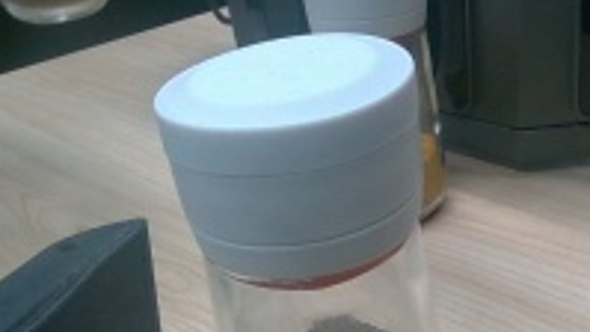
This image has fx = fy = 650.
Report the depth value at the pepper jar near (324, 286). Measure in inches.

5.9 in.

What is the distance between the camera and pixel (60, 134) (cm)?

57.1 cm.

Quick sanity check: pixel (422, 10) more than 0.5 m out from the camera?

Nope.

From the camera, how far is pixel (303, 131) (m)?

0.130 m.

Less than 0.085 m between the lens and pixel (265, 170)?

Nope.

